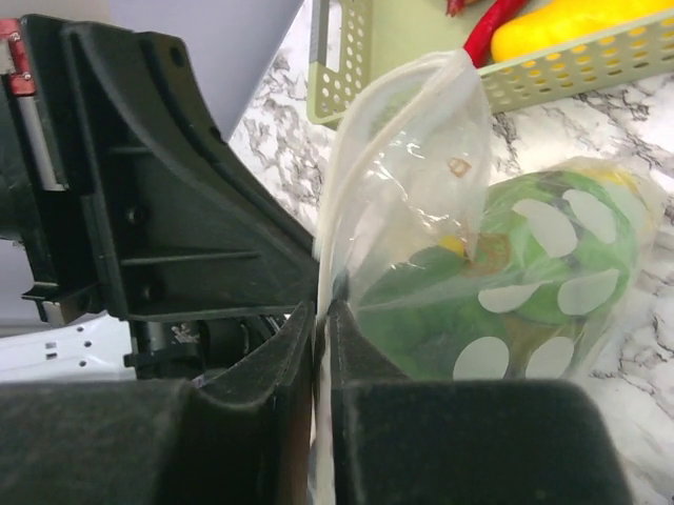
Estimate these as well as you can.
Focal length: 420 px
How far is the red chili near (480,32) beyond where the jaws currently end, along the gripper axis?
about 11.1 inches
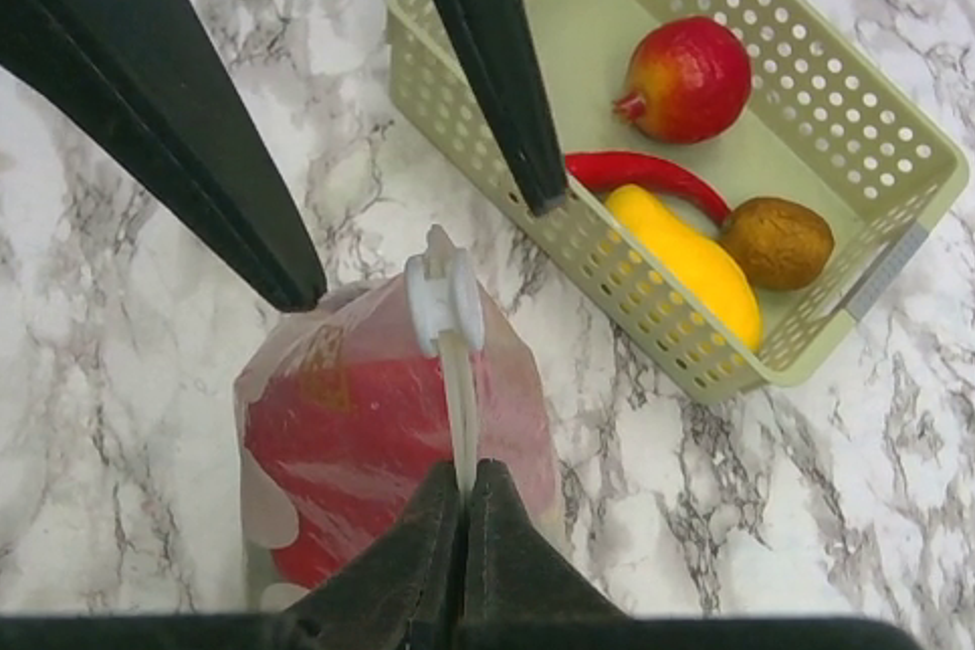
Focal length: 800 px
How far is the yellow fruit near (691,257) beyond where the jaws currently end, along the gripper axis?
about 9.5 inches
